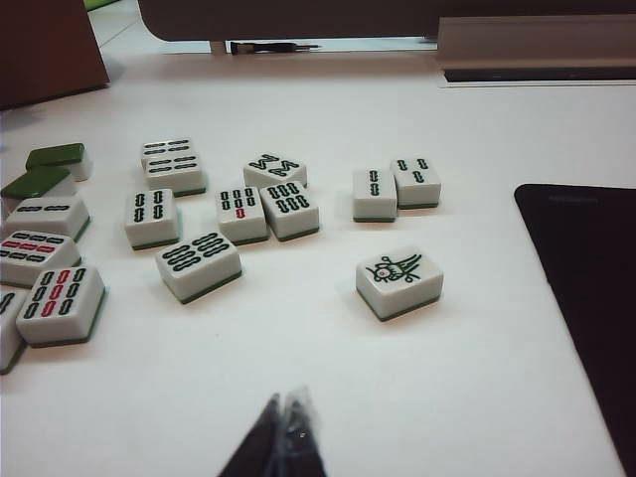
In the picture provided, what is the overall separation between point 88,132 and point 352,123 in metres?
0.29

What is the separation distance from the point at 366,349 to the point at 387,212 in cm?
12.4

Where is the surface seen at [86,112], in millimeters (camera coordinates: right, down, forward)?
(-287, -152, 543)

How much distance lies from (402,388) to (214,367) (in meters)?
0.10

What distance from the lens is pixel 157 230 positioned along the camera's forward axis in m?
0.32

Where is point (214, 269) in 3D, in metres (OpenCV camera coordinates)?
(-0.072, 0.019, 0.287)

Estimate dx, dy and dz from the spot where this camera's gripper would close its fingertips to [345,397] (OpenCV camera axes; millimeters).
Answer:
(19, 43, 135)

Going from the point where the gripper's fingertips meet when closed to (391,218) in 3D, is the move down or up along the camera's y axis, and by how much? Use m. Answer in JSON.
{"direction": "up", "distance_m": 0.055}

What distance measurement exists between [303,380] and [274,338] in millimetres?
33

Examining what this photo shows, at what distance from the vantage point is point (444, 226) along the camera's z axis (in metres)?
0.34

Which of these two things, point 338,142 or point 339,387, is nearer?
point 339,387

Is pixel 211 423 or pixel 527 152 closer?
pixel 211 423

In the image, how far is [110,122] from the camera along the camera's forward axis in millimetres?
519

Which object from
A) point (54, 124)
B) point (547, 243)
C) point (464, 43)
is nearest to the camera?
point (547, 243)

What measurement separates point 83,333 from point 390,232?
0.21 metres

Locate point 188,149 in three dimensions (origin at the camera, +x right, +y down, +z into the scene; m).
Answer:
(-0.125, -0.081, 0.408)

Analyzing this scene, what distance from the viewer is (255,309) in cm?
28.0

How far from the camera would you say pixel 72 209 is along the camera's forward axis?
13.35 inches

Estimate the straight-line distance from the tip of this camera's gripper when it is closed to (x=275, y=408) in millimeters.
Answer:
140

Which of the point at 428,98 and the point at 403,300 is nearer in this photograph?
the point at 403,300

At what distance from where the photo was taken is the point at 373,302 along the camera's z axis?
0.27 meters

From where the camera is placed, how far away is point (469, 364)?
0.24 meters

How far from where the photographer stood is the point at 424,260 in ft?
0.91

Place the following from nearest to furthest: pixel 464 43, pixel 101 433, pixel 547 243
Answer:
pixel 101 433 → pixel 547 243 → pixel 464 43

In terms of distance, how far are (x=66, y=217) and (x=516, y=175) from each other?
1.195 ft

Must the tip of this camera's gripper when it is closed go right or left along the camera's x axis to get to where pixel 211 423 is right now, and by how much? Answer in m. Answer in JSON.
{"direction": "left", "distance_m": 0.047}

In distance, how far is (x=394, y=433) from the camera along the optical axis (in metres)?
0.21
